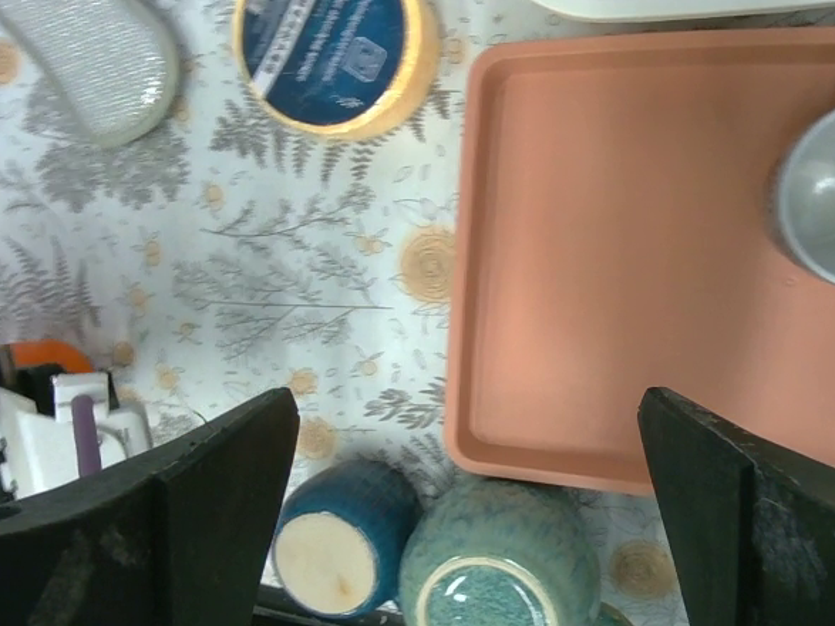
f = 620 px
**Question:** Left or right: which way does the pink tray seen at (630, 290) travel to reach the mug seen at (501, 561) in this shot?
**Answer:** Left.

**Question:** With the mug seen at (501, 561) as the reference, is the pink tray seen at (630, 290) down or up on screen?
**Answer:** Up.

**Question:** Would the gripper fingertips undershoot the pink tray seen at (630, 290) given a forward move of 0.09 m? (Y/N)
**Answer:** Y.

